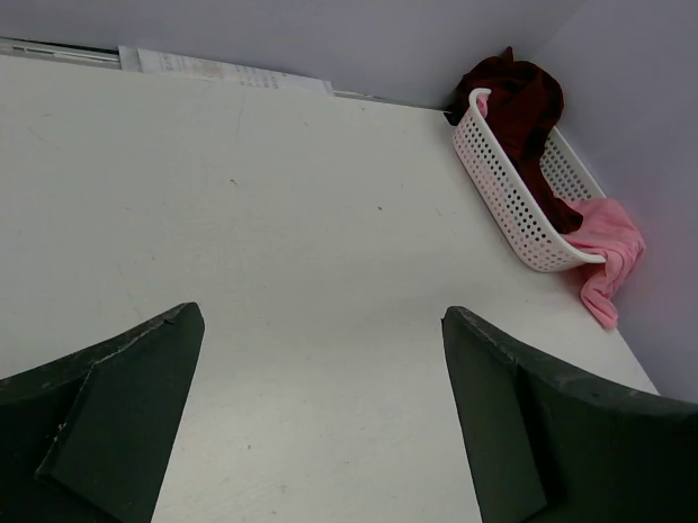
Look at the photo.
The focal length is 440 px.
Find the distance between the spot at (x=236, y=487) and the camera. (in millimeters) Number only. 350
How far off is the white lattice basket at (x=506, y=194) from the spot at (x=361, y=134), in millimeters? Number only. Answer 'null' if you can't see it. 242
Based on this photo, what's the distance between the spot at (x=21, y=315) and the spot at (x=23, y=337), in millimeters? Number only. 19
